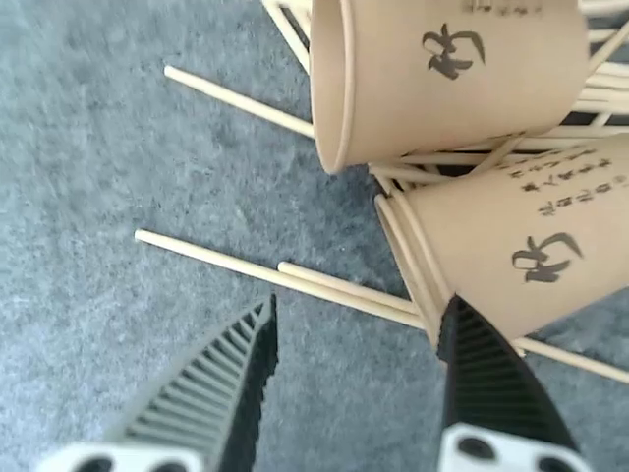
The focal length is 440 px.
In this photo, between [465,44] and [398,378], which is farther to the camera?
[398,378]

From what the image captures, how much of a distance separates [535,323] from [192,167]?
0.16 meters

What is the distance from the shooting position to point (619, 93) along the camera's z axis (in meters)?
0.21

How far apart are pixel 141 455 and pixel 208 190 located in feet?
0.49

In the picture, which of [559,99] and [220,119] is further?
[220,119]

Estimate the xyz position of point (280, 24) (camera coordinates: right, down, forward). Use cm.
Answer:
(-1.5, -9.7, 20.5)

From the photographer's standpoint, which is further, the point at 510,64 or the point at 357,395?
the point at 357,395

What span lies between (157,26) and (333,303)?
0.15 meters

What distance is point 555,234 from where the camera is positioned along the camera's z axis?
0.14 meters

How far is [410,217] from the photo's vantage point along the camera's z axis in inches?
5.97

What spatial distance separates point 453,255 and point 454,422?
7.2cm

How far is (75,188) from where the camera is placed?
0.20 metres

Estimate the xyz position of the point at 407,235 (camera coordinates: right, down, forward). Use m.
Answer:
(0.032, 0.000, 0.151)

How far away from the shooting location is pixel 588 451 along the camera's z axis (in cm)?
22.8

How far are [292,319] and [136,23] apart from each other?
0.509 ft

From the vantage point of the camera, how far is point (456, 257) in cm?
14.4

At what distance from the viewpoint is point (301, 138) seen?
0.21 metres

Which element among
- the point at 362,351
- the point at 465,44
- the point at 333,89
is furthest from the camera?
the point at 362,351

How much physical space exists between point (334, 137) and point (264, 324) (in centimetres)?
10.5

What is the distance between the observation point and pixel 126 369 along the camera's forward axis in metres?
0.21

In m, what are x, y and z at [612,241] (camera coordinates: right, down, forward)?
(0.097, 0.002, 0.144)

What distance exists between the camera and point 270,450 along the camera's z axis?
21.7 centimetres

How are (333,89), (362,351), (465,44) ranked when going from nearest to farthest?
(465,44) < (333,89) < (362,351)
